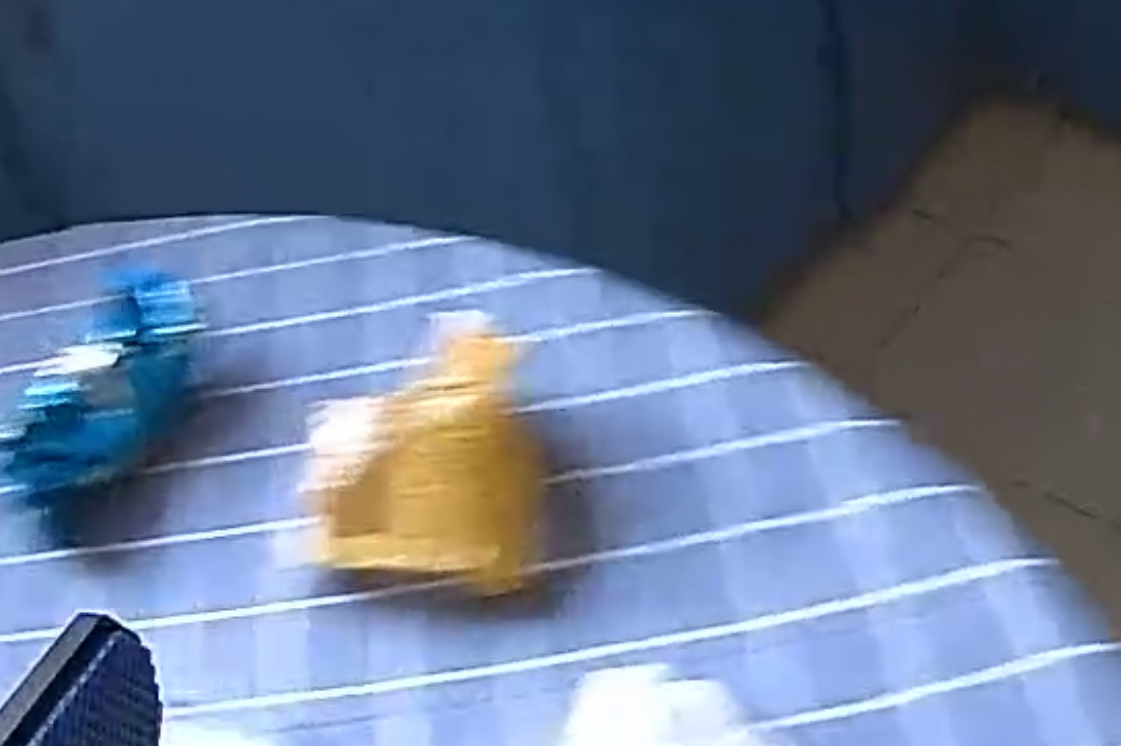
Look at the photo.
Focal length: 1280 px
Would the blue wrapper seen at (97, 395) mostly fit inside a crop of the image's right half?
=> no
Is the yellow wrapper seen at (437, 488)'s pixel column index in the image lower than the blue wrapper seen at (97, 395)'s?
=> no
